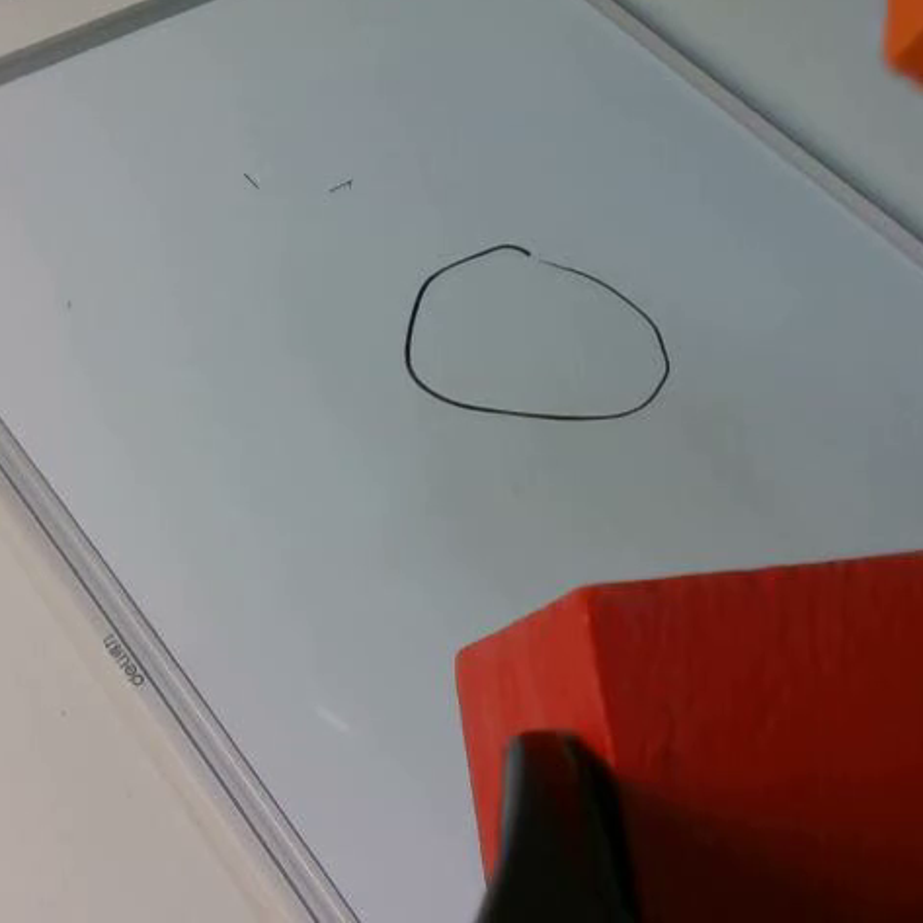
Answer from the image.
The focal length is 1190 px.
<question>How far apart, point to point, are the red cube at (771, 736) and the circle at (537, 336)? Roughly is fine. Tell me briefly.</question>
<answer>About 39 cm apart.</answer>
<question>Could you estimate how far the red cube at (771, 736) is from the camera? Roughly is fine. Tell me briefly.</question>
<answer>I'd say 11 cm.</answer>
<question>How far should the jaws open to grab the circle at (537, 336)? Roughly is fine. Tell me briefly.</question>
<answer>Around 11 cm, I'd say.</answer>
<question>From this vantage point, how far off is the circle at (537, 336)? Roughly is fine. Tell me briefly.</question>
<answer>Close to 49 cm.</answer>
